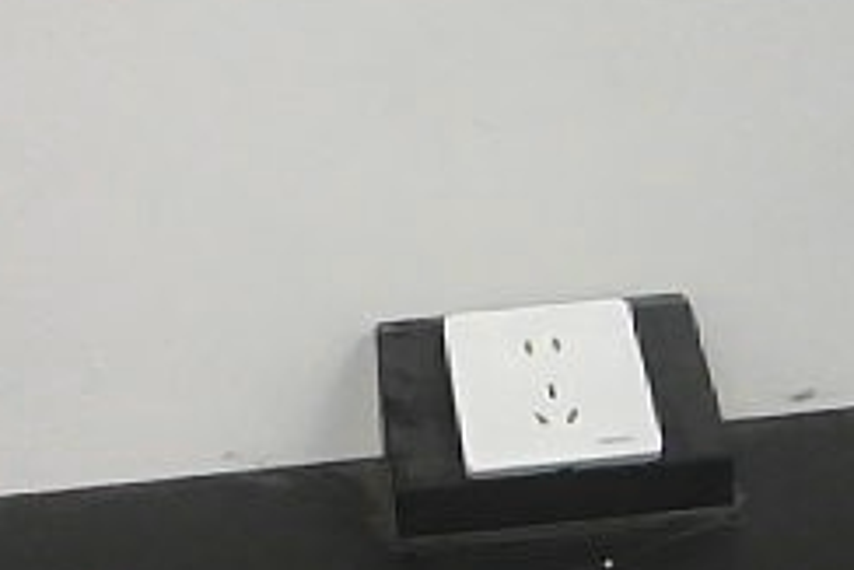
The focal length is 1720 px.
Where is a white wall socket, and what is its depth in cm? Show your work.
Position in the image: (551, 382)
Edge pixels: (454, 397), (645, 377)
Apparent size = sqrt((645 - 454)^2 + (397 - 377)^2) = 192 px
Real size ≈ 8.5 cm
Distance = focal length * real size / apparent size = 1720 * 8.5 / 192 = 76.1 cm
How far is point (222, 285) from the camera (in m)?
0.788
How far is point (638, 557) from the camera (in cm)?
70.7
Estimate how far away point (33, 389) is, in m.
0.801
